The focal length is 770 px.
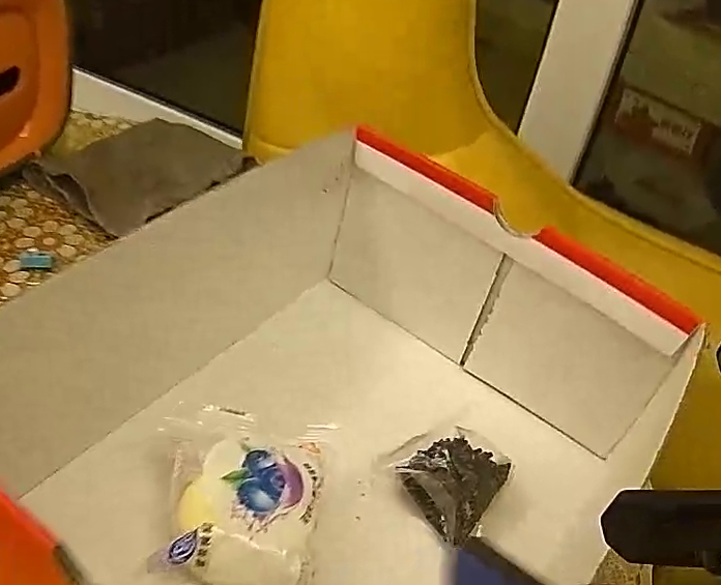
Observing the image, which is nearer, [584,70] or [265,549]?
[265,549]

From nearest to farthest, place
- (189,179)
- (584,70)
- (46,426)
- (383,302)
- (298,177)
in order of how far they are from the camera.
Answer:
(46,426) → (298,177) → (383,302) → (189,179) → (584,70)

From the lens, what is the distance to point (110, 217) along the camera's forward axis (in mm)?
466

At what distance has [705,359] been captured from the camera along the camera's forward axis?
64.7cm

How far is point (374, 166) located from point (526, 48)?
804 mm

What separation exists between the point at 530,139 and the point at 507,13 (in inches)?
8.56

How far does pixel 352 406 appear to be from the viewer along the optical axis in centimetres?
40.0

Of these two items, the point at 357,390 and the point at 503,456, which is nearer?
the point at 503,456

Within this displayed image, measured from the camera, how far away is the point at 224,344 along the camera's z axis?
0.403 meters

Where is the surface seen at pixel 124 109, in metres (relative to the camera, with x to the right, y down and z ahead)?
(-0.448, -0.364, 1.435)

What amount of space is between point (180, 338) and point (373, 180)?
13.6 centimetres

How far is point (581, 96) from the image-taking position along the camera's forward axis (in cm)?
99.9

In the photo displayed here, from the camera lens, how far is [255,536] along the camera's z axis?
275mm

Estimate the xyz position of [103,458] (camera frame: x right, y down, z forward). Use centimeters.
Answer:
(-11.8, 7.6, 33.7)

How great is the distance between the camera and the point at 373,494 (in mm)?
358

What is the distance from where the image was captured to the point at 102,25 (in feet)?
5.164

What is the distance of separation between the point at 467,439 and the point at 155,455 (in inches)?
6.23

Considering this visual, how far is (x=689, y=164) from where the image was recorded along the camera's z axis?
1205mm

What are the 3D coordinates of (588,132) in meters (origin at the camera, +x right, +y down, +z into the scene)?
(0.318, -0.221, 1.020)

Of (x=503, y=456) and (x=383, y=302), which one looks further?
(x=383, y=302)

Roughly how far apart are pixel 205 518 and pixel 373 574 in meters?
0.089

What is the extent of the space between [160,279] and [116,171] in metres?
0.209

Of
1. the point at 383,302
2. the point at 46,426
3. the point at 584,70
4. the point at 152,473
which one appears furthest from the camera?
the point at 584,70
